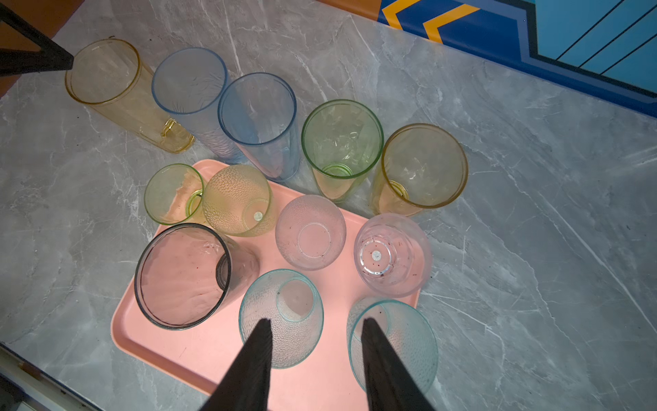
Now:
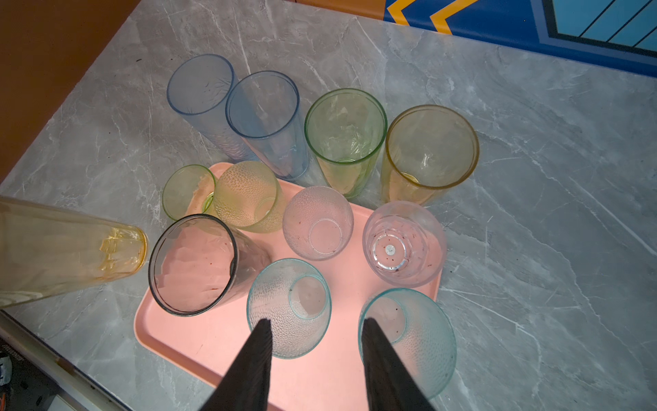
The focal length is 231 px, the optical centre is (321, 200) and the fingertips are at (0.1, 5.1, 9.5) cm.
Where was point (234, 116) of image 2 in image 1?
[227, 119]
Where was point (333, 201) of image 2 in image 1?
[325, 209]
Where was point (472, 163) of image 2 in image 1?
[461, 185]
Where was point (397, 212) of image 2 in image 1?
[386, 222]
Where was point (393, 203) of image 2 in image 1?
[383, 215]
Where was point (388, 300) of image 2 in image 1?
[374, 306]
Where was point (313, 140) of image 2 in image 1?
[308, 146]
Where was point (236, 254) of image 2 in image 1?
[230, 266]
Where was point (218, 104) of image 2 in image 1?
[210, 105]
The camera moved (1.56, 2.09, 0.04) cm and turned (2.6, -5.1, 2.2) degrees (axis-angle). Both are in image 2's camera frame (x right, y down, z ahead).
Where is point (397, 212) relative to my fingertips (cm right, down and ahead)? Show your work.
Match in image 1: (386, 222)
Lens distortion: small
Without the rotation = (386, 222) rotated by (-2.6, 5.1, -2.2) degrees = (410, 230)
Parallax in y = 230 - 212 = 18 px
Pixels from centre = 230 - 200 = 30 px
Depth = (focal length * move down - pixels from centre * move ahead) / parallax = (231 * 2.09 - 30 * 0.04) / 18 = (482.79 - 1.2) / 18 = 481.59 / 18 = 26.8 cm
Right of the camera = (x - centre x) * depth / focal length = (397 - 321) * 26.8 / 231 = 8.8 cm
Down from the camera = (y - centre y) * depth / focal length = (212 - 200) * 26.8 / 231 = 1.4 cm
From the fingertips = (right, down, depth) - fingertips = (8.8, 1.4, 26.8) - (0.1, 5.1, 9.5) = (8.7, -3.7, 17.3) cm
Would the fingertips close on that exact spot? no
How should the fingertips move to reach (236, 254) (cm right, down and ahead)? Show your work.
Match in image 1: (230, 266)
Lens distortion: small
Without the rotation = (230, 266) rotated by (-2.6, 5.1, -2.2) degrees = (255, 278)
Parallax in y = 278 - 254 = 24 px
Pixels from centre = 278 - 200 = 78 px
Depth = (focal length * move down - pixels from centre * move ahead) / parallax = (231 * 2.09 - 78 * 0.04) / 24 = (482.79 - 3.12) / 24 = 479.67 / 24 = 20.0 cm
Right of the camera: about -7.4 cm
Down from the camera: about 4.3 cm
From the fingertips = (right, down, depth) - fingertips = (-7.4, 4.3, 20.0) - (0.1, 5.1, 9.5) = (-7.5, -0.8, 10.5) cm
Would the fingertips close on that exact spot? no
